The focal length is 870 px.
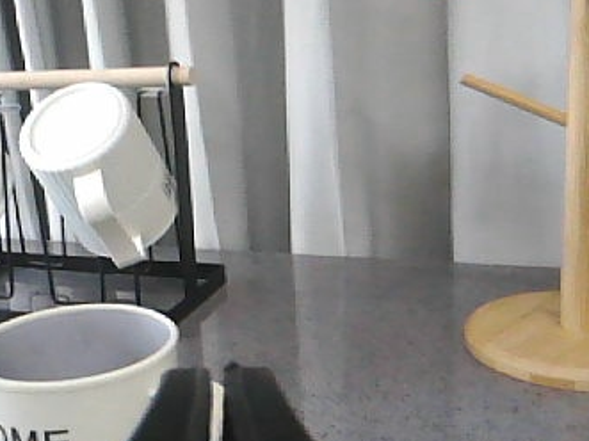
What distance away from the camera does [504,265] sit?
705 millimetres

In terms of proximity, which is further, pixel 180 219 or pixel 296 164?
pixel 296 164

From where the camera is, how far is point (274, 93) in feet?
2.517

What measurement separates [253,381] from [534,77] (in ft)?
1.919

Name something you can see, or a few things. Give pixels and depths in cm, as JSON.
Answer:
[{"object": "cup", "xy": [68, 427], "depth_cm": 30.5}]

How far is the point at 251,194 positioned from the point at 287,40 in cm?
15.5

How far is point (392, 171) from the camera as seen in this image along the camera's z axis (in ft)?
2.489

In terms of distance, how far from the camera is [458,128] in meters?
0.708

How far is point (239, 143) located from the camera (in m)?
0.789

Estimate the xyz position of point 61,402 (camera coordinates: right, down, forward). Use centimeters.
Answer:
(-8.1, 6.4, 30.1)

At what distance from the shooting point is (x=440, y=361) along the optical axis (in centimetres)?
54.2

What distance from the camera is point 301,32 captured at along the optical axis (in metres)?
0.703

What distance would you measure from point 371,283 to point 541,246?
5.33 inches

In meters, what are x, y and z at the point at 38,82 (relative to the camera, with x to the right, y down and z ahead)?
(-0.186, -0.100, 0.624)

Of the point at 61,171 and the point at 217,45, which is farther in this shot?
the point at 217,45

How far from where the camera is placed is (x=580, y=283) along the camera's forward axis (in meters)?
0.540

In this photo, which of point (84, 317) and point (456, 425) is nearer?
point (84, 317)

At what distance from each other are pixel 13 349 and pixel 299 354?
9.20 inches
